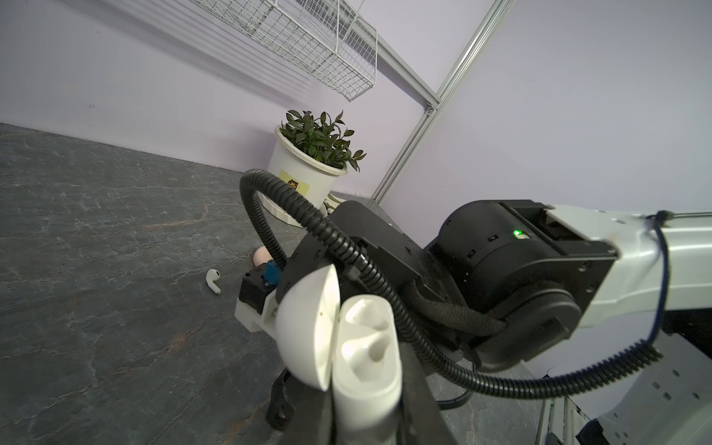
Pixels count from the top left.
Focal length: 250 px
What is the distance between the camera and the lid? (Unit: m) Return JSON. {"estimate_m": 0.071}
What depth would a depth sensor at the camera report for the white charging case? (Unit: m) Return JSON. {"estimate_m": 0.073}
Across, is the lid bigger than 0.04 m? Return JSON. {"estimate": false}
